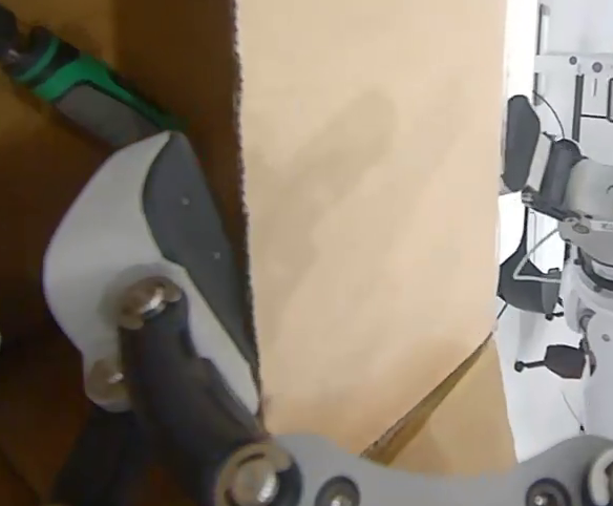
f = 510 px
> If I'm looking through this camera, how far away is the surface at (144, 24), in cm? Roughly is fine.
22 cm
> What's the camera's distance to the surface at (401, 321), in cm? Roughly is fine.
17 cm
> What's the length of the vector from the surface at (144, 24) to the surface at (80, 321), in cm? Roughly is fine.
17 cm
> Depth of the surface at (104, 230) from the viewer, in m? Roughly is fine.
0.09 m
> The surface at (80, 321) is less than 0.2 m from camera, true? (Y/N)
Y
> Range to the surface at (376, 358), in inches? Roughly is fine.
6 in
